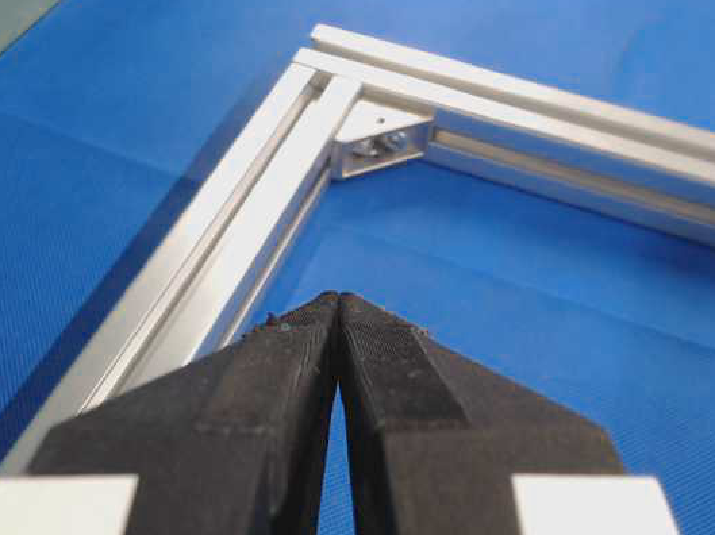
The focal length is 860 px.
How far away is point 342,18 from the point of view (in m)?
0.403

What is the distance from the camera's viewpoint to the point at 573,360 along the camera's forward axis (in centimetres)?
28.0

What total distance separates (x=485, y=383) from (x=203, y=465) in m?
0.035

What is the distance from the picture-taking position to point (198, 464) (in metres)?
0.072

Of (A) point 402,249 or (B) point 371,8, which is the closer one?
(A) point 402,249

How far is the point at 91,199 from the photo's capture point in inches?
12.18

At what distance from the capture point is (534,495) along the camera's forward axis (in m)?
0.069

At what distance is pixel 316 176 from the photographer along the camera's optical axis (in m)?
0.315

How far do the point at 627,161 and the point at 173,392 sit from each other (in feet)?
0.830

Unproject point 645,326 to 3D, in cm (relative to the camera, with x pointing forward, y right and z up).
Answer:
(29.3, 9.7, -2.0)

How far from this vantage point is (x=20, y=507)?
0.217 feet

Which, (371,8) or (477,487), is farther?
(371,8)

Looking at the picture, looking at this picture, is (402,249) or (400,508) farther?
(402,249)

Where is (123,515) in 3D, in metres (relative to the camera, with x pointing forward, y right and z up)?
(0.066, -0.018, -0.019)

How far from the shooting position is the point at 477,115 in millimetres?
319

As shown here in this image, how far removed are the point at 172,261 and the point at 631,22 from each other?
27.5 cm

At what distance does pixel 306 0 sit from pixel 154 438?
364mm

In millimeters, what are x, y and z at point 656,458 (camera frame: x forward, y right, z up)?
(258, 89, -57)

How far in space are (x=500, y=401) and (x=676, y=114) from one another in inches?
12.72

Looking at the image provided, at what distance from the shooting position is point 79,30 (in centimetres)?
37.9

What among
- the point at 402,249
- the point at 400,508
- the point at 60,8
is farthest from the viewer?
the point at 60,8

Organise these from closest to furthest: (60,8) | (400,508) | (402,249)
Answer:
1. (400,508)
2. (402,249)
3. (60,8)

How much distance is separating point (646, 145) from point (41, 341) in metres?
0.222
